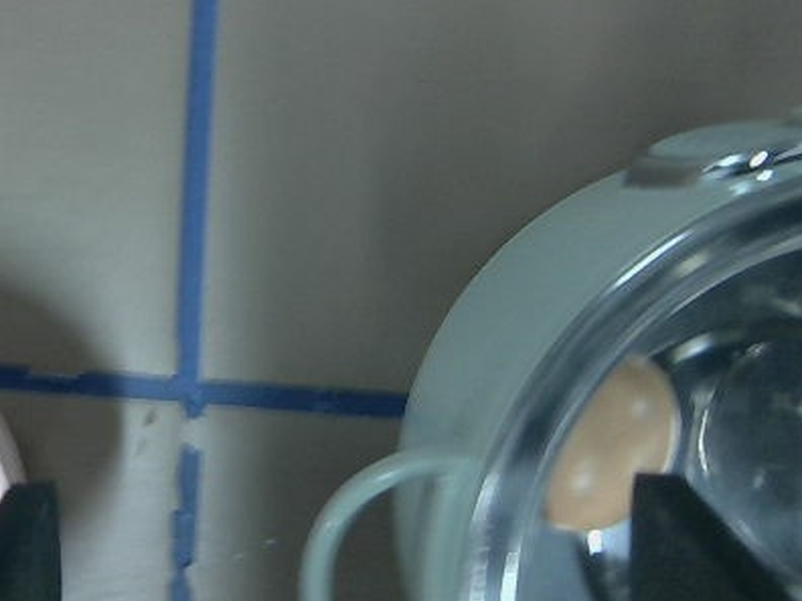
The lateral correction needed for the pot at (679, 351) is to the right.
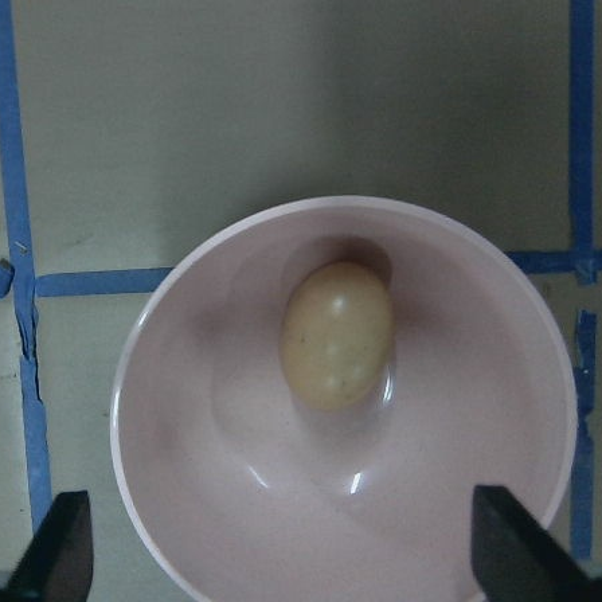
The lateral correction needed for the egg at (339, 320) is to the right.
